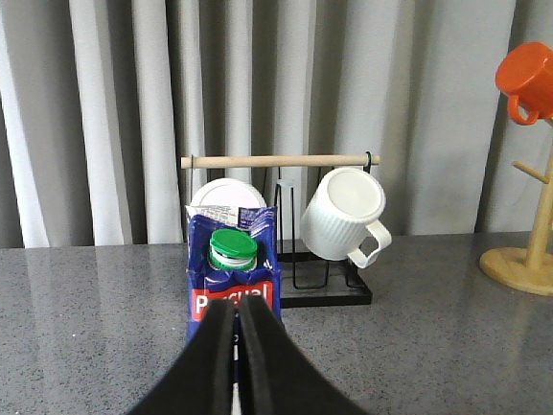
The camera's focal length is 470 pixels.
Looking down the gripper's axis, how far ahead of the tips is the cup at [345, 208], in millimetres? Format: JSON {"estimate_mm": 393}
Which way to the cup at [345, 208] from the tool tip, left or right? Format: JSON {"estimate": "right"}
